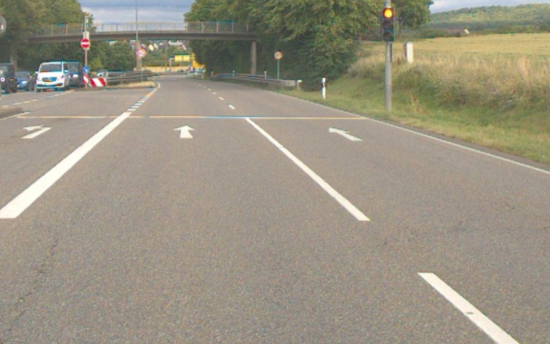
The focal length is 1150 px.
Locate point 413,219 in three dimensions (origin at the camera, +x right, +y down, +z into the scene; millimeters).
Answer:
(1404, 448, 11883)

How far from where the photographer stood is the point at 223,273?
28.0ft

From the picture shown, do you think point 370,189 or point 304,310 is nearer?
point 304,310

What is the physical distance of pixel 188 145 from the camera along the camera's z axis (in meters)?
21.6

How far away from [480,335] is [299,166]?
35.6 ft

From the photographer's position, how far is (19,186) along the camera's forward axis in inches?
563

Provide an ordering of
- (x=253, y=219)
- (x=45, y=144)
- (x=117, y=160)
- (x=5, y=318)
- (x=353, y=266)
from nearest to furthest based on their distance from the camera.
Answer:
(x=5, y=318) → (x=353, y=266) → (x=253, y=219) → (x=117, y=160) → (x=45, y=144)

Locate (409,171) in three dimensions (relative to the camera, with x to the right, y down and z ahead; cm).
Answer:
(197, -1, 1710)

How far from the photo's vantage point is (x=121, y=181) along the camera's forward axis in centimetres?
1498

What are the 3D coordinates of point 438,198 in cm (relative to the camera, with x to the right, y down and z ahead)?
(192, 28, 1373)

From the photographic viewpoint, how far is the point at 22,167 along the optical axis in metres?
17.0

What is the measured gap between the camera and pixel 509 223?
1164 cm

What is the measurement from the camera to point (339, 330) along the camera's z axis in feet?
22.6

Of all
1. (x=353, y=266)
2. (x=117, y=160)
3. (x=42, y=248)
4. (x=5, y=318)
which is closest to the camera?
(x=5, y=318)

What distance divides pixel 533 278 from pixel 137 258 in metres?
3.01

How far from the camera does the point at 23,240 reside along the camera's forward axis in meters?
9.99

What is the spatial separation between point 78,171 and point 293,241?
699 centimetres

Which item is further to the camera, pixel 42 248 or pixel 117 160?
pixel 117 160

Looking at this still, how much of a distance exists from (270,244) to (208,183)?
200 inches

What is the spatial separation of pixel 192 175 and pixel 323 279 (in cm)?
760

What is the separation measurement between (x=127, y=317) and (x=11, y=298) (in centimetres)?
92

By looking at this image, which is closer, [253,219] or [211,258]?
[211,258]

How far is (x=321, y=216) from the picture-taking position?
467 inches
